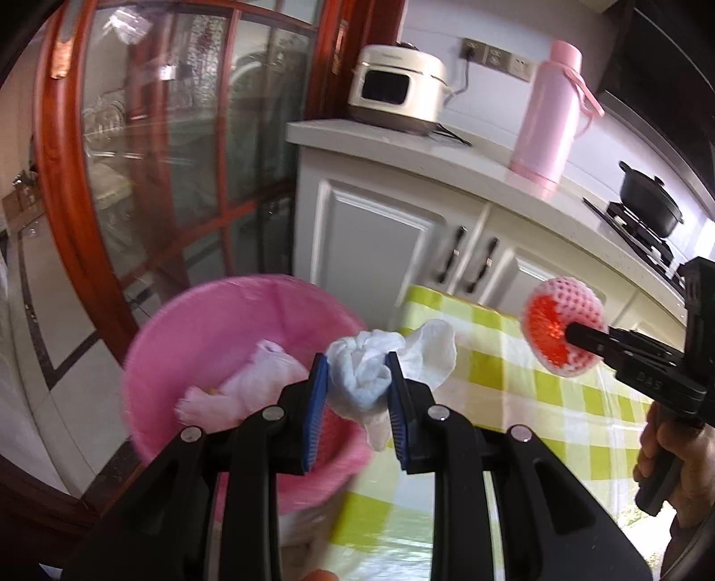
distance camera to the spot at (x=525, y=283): 46 cm.
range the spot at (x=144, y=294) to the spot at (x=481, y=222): 66 cm.
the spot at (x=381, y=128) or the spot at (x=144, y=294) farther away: The spot at (x=381, y=128).
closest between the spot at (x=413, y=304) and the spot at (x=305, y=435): The spot at (x=305, y=435).
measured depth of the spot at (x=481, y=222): 44 cm.
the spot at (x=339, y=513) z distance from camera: 20 cm.
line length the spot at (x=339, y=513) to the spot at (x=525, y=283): 49 cm.
